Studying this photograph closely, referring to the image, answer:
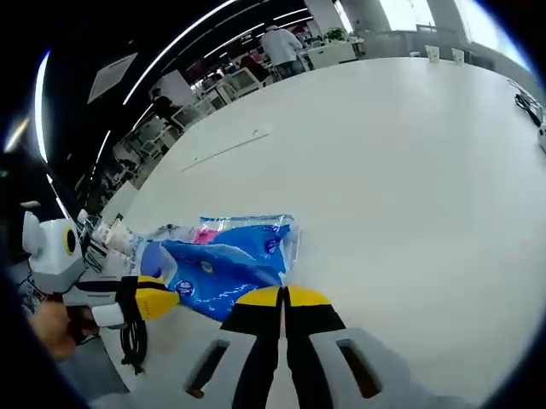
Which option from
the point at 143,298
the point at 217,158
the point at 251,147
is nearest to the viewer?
the point at 143,298

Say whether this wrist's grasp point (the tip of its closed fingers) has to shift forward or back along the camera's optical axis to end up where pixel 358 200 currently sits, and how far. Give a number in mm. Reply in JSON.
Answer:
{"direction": "forward", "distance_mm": 36}

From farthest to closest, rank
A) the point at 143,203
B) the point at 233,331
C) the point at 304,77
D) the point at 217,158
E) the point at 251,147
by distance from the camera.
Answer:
the point at 304,77, the point at 143,203, the point at 217,158, the point at 251,147, the point at 233,331

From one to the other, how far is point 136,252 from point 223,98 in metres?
3.762

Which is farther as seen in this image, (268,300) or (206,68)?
(206,68)

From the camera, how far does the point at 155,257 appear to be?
0.781 feet

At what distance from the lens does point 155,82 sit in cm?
334.0

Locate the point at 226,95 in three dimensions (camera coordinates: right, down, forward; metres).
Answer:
(-1.125, -2.335, 3.095)

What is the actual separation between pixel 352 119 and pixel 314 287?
258mm

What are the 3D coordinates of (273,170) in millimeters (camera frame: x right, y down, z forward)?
(-10, -53, 253)

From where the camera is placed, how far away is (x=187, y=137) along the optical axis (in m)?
0.782

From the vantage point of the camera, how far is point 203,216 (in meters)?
0.258

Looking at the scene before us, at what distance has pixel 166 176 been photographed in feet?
1.705

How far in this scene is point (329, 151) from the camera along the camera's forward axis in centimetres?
22.6

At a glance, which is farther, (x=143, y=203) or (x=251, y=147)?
(x=143, y=203)

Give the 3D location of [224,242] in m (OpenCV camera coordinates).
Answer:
(-0.052, 0.032, 0.160)

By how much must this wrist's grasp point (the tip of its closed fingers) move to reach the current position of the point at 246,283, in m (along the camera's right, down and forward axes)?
(-0.040, 0.009, 0.014)

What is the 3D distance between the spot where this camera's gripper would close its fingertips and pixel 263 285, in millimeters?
26

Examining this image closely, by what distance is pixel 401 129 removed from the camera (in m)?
0.195

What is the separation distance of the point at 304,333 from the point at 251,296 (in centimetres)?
4.0

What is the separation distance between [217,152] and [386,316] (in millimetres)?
446

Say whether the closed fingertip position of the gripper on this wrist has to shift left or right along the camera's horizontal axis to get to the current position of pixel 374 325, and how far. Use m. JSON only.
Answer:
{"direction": "right", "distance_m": 0.055}

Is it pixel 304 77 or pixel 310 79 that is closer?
pixel 310 79

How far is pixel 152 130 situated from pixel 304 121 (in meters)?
5.881

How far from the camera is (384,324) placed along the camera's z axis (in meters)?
0.091

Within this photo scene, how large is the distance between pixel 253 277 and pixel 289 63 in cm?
272.5

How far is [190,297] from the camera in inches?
6.15
